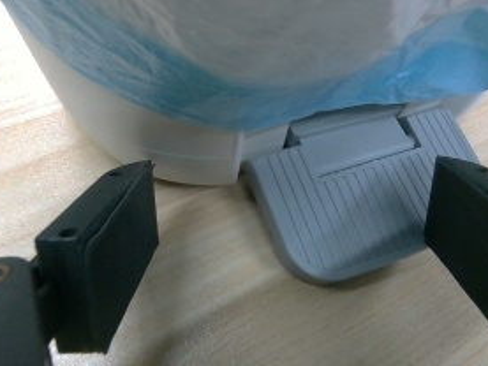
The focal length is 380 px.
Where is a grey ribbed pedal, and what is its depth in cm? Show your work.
Pixel: (340, 187)
Endpoints: (267, 222), (467, 143)
Size in pixels = √((467 − 267)² + (222 − 143)²) = 215 px
Physical size ≈ 6.2 cm
Depth = focal length × physical size / size in pixels = 380 × 6.2 / 215 = 11.0 cm
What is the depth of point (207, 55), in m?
0.063
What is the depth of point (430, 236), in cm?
9.2
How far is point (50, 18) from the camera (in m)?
0.063
